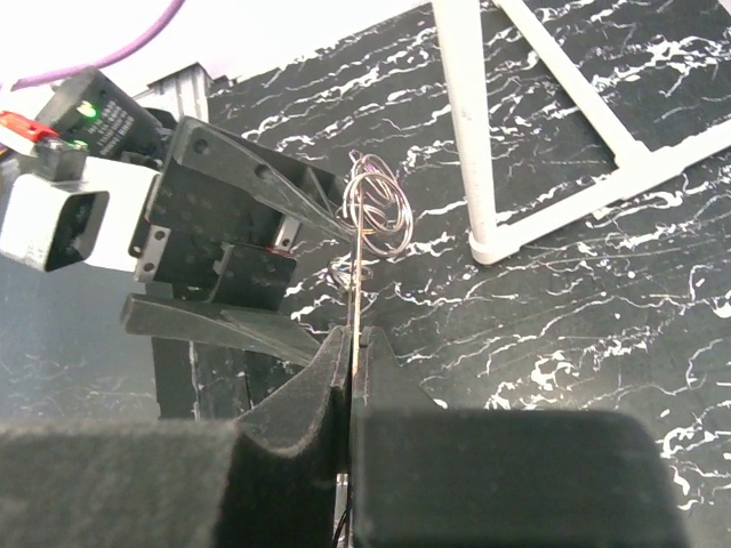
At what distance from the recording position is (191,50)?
799mm

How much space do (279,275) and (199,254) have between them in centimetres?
5.4

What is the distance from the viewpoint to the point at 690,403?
452 millimetres

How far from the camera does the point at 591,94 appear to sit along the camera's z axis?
0.573m

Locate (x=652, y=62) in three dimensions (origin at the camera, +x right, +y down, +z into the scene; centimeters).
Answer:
(35.6, -26.3, 59.8)

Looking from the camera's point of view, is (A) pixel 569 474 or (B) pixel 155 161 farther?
(B) pixel 155 161

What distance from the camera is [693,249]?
0.503 meters

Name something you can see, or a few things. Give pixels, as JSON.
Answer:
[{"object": "ring", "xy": [358, 274]}]

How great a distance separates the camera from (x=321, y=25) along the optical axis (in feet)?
2.551

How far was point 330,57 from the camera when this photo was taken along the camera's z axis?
2.470 ft

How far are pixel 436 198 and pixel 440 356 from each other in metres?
0.199

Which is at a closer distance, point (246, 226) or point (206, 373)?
point (246, 226)

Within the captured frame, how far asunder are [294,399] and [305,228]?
1.862ft

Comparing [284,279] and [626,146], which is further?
[626,146]

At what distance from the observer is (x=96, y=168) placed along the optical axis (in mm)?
255

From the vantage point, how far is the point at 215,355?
618mm

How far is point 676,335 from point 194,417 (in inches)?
21.04

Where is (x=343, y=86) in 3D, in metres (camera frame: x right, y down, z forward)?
(-0.032, -0.273, 0.724)
